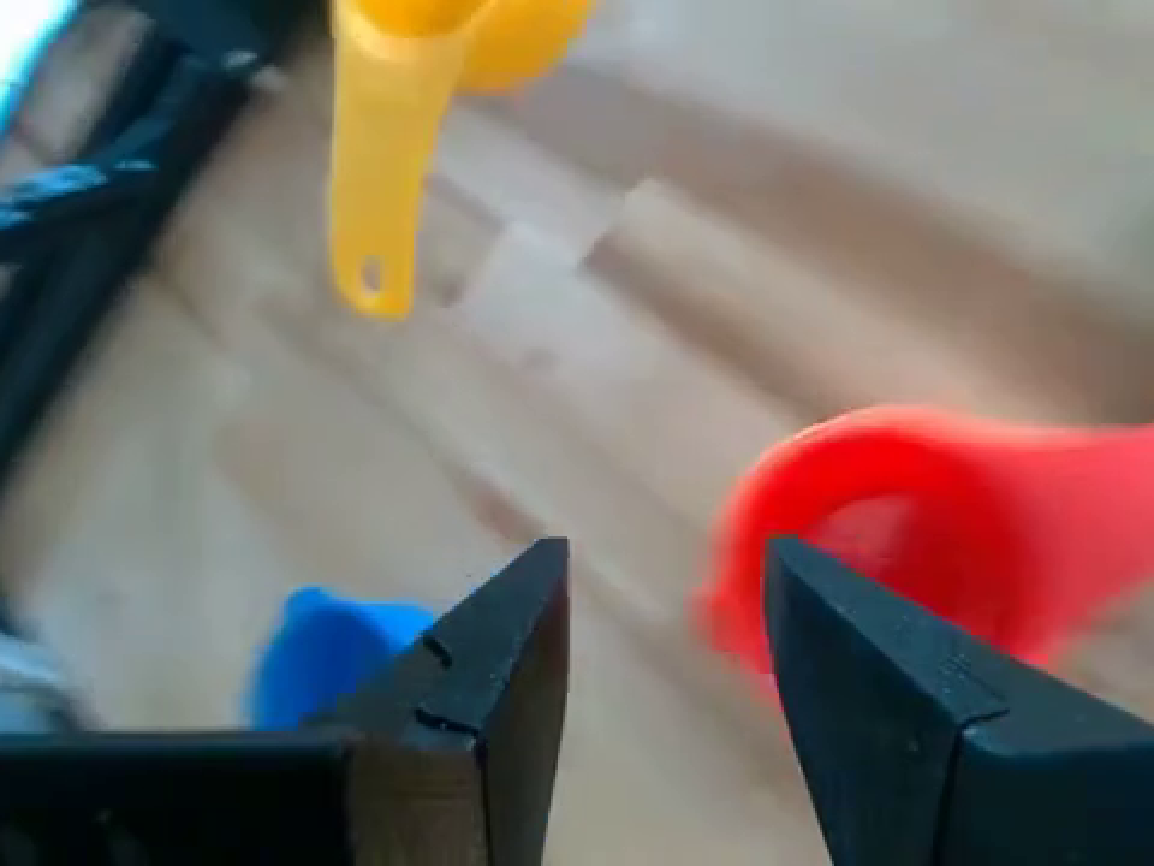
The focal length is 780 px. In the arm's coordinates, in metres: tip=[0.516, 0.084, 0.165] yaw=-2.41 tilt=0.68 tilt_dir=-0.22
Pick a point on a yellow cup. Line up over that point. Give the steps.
Yellow cup: pixel (424, 49)
Spot straight below the gripper: (848, 570)
Gap right in the picture ≈ -0.074 m
Gap up in the picture ≈ 0.124 m
Picture right, in the arm's axes = (cos(yaw), sin(yaw)) = (cos(-2.41), sin(-2.41)) = (-0.744, -0.668)
Picture up, in the arm's axes = (-sin(yaw), cos(yaw)) = (0.668, -0.744)
Move = gap right × picture right + gap up × picture up = -0.074 × (-0.744, -0.668) + 0.124 × (0.668, -0.744) = (0.138, -0.043) m
Target = tip + move = (0.516, 0.084) + (0.138, -0.043) = (0.654, 0.041) m
Distance to move = √(0.138² + (-0.043)²) = 0.145 m
Lined up already (within 0.02 m)? 0.145 ≥ 0.02, so no
